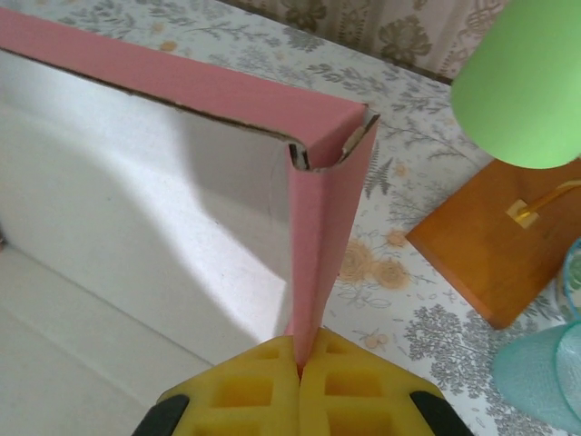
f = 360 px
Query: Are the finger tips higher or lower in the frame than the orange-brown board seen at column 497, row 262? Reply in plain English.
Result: The finger tips are lower in the frame.
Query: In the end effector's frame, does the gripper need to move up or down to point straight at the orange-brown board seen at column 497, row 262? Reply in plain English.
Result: You'd move down.
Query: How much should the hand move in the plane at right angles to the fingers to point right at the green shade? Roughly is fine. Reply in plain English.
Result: Roughly 11 centimeters right and 6 centimeters up.
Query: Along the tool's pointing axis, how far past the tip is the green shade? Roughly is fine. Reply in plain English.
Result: Still 11 centimeters.
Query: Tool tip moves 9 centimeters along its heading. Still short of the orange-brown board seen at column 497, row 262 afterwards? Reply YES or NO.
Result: YES
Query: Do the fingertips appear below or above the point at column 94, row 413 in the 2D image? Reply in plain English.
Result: In the 2D image, the fingertips are above the point at column 94, row 413.
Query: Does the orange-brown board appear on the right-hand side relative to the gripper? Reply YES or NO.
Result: YES
